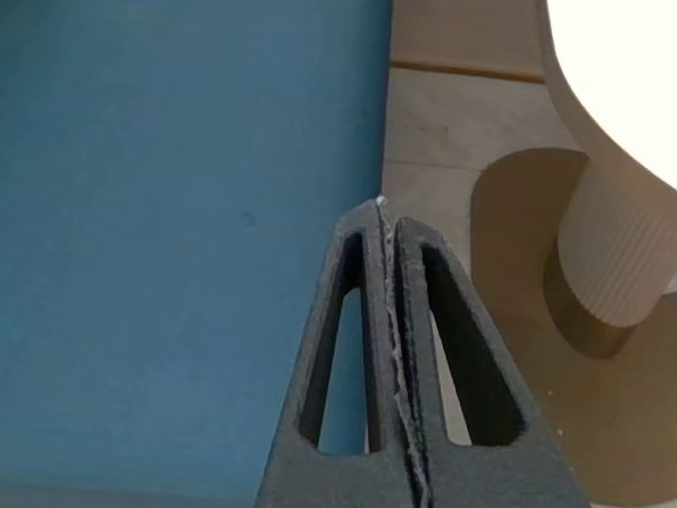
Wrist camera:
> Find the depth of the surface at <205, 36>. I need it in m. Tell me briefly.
In this image, the depth of the surface at <205, 36> is roughly 0.889m.
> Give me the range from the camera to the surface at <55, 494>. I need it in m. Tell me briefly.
The distance between the lens and the surface at <55, 494> is 0.533m.
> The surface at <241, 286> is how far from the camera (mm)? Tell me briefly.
From the viewpoint of this photo, the surface at <241, 286> is 646mm away.
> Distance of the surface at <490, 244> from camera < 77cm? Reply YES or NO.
NO
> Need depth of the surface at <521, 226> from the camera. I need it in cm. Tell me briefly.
The distance from the camera to the surface at <521, 226> is 132.2cm.
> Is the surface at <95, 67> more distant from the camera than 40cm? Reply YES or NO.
YES
